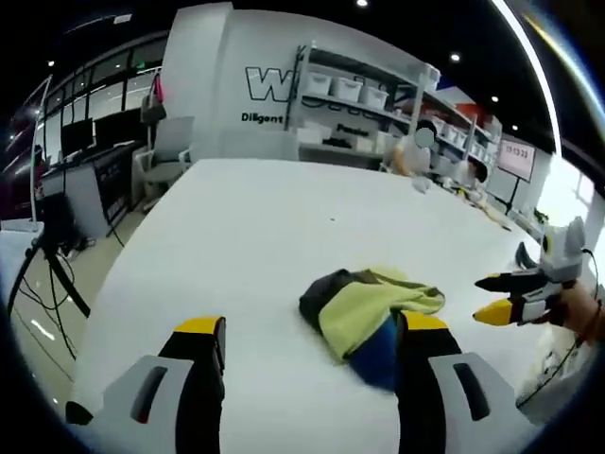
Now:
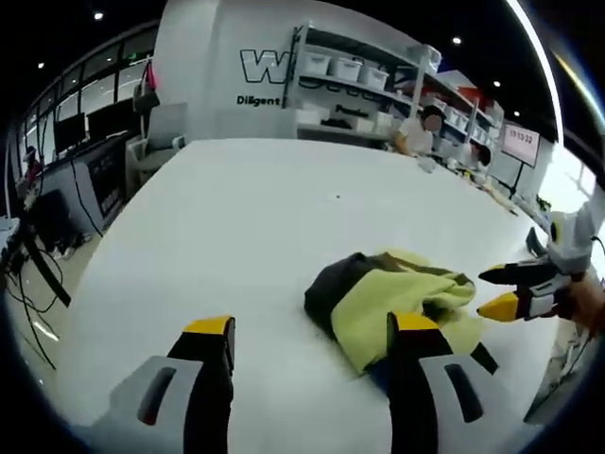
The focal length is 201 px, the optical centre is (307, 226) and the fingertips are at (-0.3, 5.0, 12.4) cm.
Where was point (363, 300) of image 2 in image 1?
[343, 305]
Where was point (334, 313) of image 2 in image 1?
[320, 315]
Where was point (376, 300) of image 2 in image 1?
[353, 305]
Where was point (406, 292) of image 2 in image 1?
[377, 301]
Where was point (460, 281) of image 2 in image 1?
[431, 293]
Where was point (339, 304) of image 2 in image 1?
[325, 308]
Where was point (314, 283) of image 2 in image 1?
[306, 291]
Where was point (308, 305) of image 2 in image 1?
[301, 309]
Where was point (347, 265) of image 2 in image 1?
[333, 278]
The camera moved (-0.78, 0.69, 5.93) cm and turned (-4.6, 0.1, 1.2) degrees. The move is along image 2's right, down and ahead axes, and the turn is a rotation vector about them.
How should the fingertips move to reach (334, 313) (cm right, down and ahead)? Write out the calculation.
Match in image 1: (320, 315)
Lens distortion: too large to triangulate
Depth by eye ≈ 17.3 cm
Right of the camera ≈ 2.5 cm
Down from the camera ≈ 8.1 cm
Offset = (right, down, depth) - fingertips = (2.5, 8.1, 17.3) - (-0.3, 5.0, 12.4) = (2.8, 3.1, 4.9) cm
Between the fingers? no
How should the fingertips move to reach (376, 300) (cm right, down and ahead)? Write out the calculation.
Match in image 1: (353, 305)
Lens distortion: too large to triangulate
Depth by eye ≈ 17.0 cm
Right of the camera ≈ 6.5 cm
Down from the camera ≈ 6.9 cm
Offset = (right, down, depth) - fingertips = (6.5, 6.9, 17.0) - (-0.3, 5.0, 12.4) = (6.8, 1.9, 4.6) cm
Between the fingers? no
